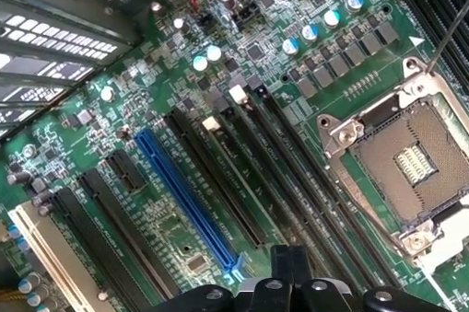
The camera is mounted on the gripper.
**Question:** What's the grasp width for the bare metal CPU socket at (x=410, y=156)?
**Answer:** Close to 1.9 inches.

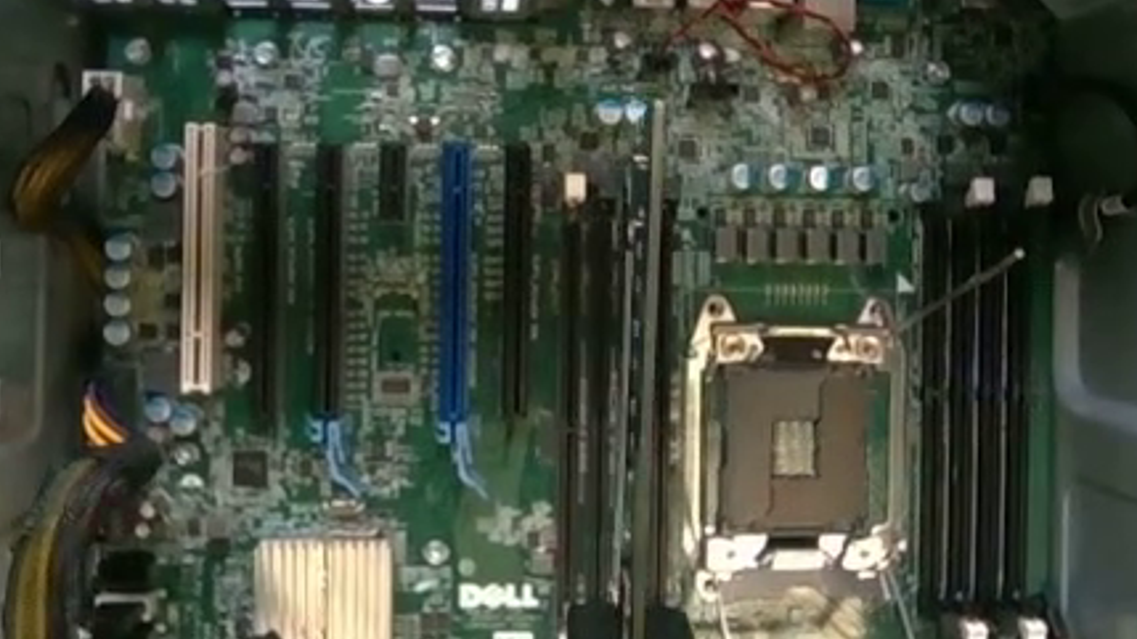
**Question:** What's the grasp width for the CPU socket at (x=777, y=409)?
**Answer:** Close to 3.0 inches.

